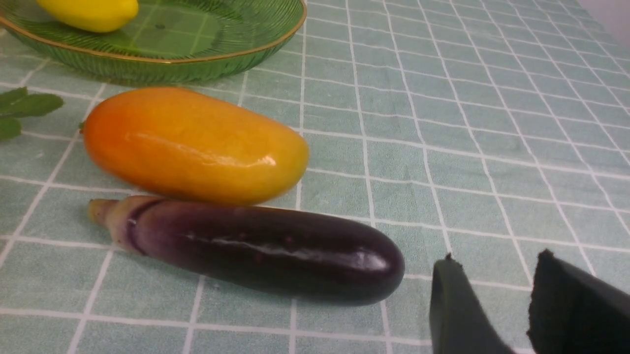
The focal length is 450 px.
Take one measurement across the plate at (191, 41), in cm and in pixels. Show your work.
True size ≈ 18.5 cm
Edge pixels: (21, 41), (287, 41)
Size in the image = 287 - 21 = 266 px
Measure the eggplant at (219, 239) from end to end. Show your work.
True size ≈ 16.1 cm
Edge pixels: (90, 217), (403, 272)
Size in the image = √((403 - 90)² + (272 - 217)²) = 318 px
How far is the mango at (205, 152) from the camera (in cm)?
23.7
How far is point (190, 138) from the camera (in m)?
0.228
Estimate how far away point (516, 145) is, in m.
0.367
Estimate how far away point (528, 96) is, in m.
0.431
